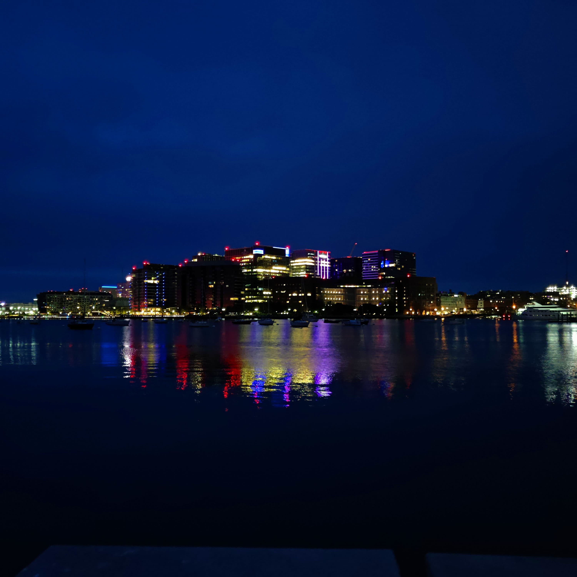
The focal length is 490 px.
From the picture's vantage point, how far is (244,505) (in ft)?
29.3

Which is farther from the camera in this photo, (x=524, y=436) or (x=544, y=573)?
(x=524, y=436)

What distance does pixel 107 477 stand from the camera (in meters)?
10.4

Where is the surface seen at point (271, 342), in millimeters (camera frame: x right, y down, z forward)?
(-2208, 7049, 64188)

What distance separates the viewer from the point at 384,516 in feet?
27.8

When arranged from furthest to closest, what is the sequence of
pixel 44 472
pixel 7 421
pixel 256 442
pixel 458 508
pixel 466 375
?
pixel 466 375, pixel 7 421, pixel 256 442, pixel 44 472, pixel 458 508

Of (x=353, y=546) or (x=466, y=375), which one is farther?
(x=466, y=375)

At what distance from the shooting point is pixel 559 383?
24.6 metres

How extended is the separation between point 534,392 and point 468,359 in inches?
681

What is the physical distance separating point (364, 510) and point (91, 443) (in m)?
7.98

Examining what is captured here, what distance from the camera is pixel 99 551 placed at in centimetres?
509

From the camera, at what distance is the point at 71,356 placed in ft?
143

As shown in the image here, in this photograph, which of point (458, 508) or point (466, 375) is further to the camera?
point (466, 375)

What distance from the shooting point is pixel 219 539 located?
298 inches

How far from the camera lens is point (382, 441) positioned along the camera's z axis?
1324 centimetres

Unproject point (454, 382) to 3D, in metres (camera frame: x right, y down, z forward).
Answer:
(8.48, 4.77, 25.22)

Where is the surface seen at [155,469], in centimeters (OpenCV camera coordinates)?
(-292, 399, 1090)

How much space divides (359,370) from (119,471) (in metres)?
21.5

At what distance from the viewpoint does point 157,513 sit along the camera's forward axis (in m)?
8.60

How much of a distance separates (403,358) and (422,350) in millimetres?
9921

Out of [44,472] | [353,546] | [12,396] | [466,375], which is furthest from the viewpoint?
[466,375]

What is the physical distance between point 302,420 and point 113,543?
8.83 meters

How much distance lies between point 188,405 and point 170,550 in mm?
13588
